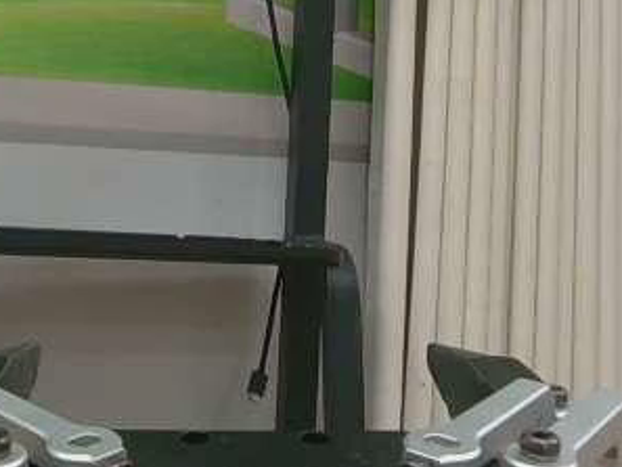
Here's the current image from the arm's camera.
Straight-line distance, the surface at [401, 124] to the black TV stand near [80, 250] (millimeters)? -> 446 mm
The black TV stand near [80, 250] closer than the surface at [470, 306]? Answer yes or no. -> yes
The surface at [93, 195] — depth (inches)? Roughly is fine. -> 41 in
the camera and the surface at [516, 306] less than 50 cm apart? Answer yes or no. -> no
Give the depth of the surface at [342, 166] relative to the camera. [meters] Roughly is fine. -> 1.14 m
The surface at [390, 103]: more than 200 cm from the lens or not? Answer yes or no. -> no
